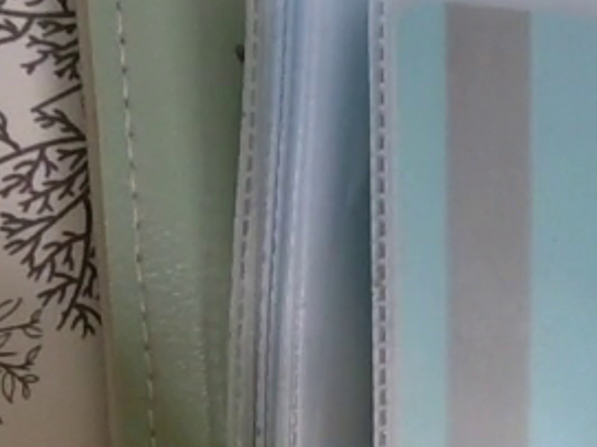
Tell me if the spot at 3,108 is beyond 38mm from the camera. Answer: yes
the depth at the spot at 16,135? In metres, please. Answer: around 0.083m
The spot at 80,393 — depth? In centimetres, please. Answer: around 8.5cm
